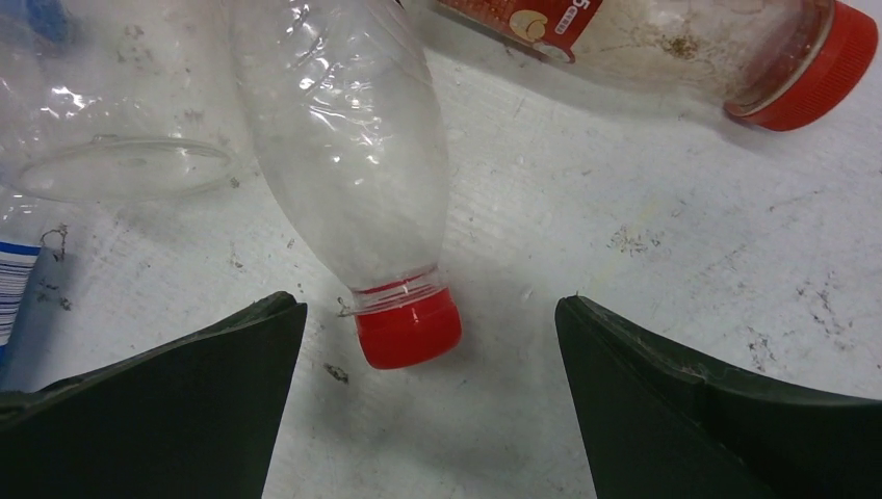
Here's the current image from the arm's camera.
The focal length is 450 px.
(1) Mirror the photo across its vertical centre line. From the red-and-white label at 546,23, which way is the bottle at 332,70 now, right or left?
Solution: right
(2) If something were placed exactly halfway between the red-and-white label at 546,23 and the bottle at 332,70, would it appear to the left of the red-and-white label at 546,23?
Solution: yes
